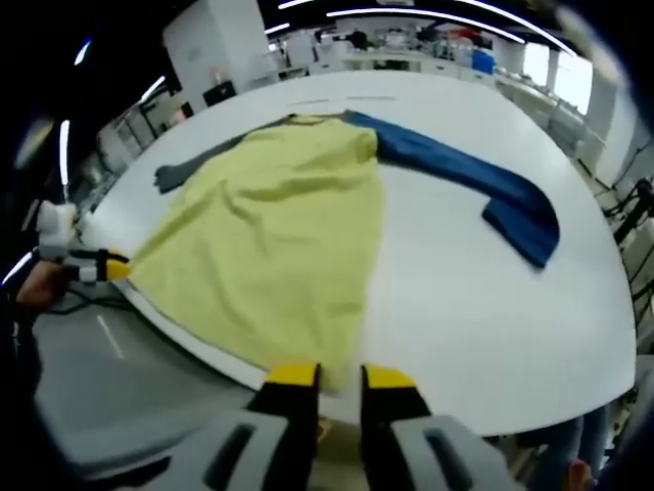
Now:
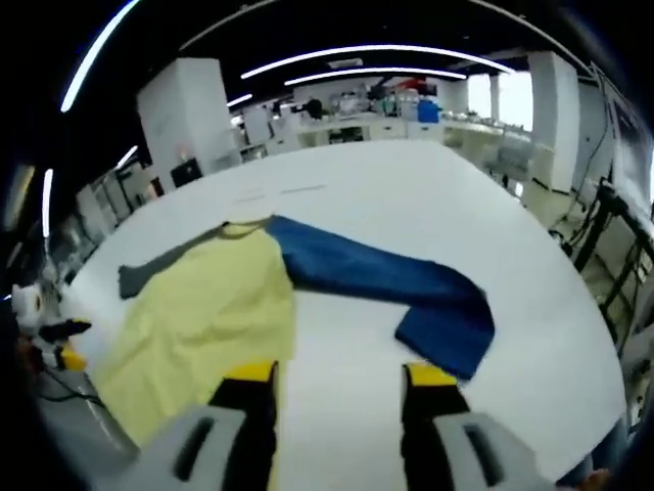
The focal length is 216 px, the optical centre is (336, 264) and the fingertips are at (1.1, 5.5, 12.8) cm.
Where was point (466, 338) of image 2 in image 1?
[538, 236]
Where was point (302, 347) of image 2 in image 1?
[392, 207]
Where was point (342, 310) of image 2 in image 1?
[432, 186]
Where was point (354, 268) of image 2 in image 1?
[439, 157]
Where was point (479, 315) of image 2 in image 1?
[548, 223]
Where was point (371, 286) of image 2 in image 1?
[459, 174]
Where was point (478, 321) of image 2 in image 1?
[546, 228]
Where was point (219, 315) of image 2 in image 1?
[298, 172]
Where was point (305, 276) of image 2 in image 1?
[393, 153]
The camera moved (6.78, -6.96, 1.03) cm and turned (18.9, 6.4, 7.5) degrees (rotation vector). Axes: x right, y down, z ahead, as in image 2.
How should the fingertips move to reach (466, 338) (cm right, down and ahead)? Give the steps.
Same point in image 1: (538, 236)
Lens distortion: too large to triangulate
Depth ≈ 16.3 cm
Right of the camera ≈ 11.9 cm
Down from the camera ≈ 6.7 cm
From the fingertips = (right, down, depth) − fingertips = (11.9, 6.7, 16.3) − (1.1, 5.5, 12.8) = (10.8, 1.2, 3.5) cm
Is that point where the fingertips would close? no
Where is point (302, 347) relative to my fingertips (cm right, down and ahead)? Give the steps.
Same point in image 1: (392, 207)
Lens distortion: too large to triangulate
Depth ≈ 19.2 cm
Right of the camera ≈ -3.2 cm
Down from the camera ≈ 7.8 cm
From the fingertips = (right, down, depth) − fingertips = (-3.2, 7.8, 19.2) − (1.1, 5.5, 12.8) = (-4.3, 2.3, 6.4) cm
Is that point where the fingertips would close? no
